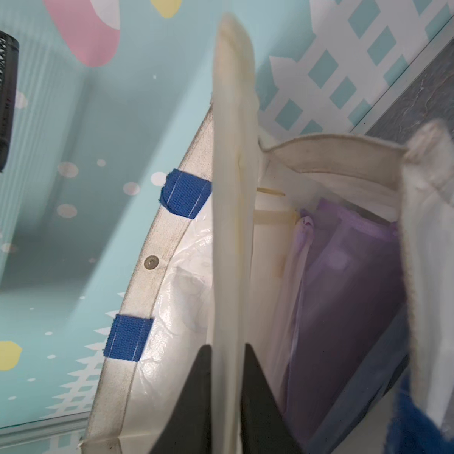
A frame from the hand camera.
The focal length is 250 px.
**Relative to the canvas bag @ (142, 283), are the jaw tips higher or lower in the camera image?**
lower

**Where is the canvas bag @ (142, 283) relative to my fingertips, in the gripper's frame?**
8.5 cm left, then 7.1 cm down, then 13.0 cm forward

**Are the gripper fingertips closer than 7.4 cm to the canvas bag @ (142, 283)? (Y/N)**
N

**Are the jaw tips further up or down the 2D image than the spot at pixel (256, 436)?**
up

